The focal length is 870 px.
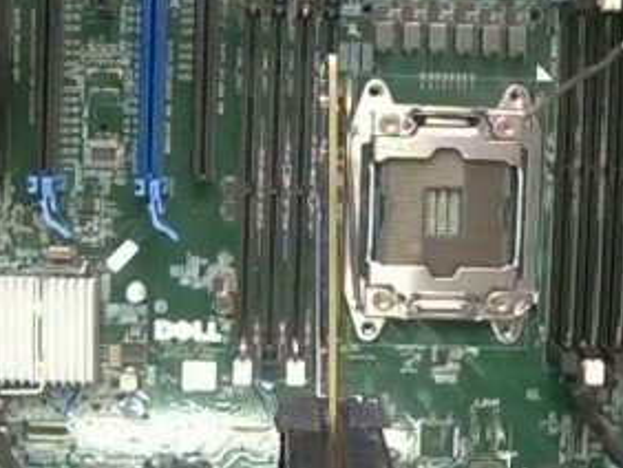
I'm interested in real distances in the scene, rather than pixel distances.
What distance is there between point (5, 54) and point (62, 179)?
0.053m

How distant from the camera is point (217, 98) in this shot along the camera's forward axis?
339 mm

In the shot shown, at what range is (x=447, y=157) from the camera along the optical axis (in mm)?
345

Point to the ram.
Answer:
(334, 217)

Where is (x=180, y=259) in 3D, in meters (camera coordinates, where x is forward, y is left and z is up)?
(0.347, 0.052, -0.010)

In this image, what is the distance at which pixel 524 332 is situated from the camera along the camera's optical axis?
14.08 inches

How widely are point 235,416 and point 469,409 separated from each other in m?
0.094

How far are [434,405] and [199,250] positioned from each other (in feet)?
0.370

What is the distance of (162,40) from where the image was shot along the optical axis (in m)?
0.333

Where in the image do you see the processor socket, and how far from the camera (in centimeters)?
[447, 204], 34.7 centimeters

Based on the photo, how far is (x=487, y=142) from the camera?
34.2cm

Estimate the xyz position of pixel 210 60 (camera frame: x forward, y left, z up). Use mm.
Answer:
(335, 39, 68)

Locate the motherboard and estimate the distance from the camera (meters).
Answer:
(113, 96), 0.338 meters

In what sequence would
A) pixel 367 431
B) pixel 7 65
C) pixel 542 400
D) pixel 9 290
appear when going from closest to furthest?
1. pixel 367 431
2. pixel 7 65
3. pixel 9 290
4. pixel 542 400

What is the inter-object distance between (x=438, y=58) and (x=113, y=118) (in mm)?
130

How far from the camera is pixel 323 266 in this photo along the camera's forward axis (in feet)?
1.141

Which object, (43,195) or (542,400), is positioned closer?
(43,195)

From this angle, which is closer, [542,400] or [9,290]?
[9,290]

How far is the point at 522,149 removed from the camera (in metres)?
0.345

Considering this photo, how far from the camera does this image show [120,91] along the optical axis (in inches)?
13.29
